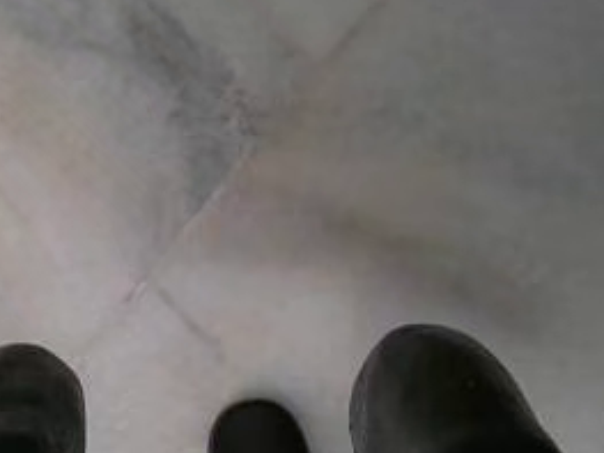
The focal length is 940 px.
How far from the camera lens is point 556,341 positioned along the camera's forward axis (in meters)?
0.665

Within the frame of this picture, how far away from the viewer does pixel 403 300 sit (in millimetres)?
660

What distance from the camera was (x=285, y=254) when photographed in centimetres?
65.5

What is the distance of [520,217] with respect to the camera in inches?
26.52

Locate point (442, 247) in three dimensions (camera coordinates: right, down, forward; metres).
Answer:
(0.094, 0.016, 0.666)

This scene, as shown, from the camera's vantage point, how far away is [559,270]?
671 mm

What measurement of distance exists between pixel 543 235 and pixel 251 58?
0.233 meters

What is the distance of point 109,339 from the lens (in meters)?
0.635

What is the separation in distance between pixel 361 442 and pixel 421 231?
57.1cm

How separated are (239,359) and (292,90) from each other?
0.620 feet

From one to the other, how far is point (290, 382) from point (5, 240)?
0.726 feet

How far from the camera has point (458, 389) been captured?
8.7 centimetres

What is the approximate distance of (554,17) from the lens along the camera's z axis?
2.269 ft

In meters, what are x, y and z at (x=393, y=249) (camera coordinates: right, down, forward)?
(0.062, 0.018, 0.663)

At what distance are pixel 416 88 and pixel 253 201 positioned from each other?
0.135 meters

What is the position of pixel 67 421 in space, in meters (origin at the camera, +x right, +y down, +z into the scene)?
(-0.023, 0.019, 0.089)

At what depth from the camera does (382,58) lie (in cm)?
67.6

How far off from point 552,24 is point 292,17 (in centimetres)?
17.7
